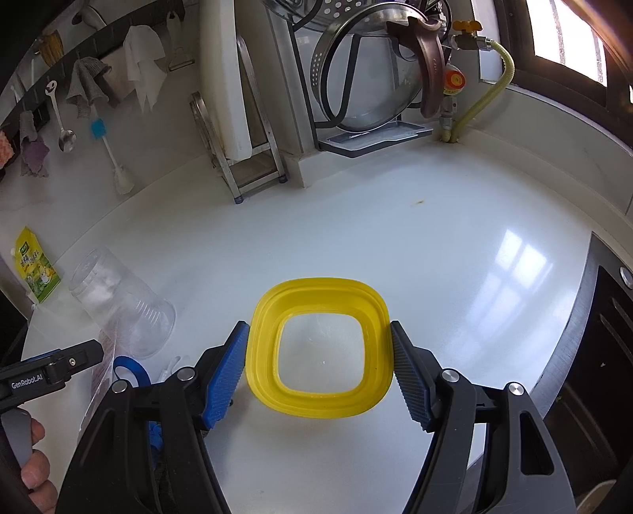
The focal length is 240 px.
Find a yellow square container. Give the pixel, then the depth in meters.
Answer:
(321, 348), 0.156 meters

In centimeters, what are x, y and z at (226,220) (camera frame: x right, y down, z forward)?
(-11.6, -6.3, 28.9)

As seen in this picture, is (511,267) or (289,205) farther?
(289,205)

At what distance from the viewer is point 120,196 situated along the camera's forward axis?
369mm

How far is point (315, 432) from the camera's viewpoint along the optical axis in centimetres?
11.9

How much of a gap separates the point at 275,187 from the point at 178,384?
298mm

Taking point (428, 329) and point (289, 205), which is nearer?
point (428, 329)

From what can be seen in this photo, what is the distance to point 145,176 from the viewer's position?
0.382 metres

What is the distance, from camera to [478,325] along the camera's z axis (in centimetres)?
14.1

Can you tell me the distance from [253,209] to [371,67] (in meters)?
0.244

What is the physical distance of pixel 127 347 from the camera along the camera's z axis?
163mm

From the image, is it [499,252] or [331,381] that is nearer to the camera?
[331,381]

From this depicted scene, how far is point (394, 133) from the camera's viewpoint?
0.864 ft

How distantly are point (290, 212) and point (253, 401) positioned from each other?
201 mm

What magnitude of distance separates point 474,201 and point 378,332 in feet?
0.728

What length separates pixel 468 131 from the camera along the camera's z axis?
32.2cm

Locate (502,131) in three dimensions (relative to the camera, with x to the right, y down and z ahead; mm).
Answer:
(309, -232, 269)

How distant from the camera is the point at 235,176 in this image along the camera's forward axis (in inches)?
11.80
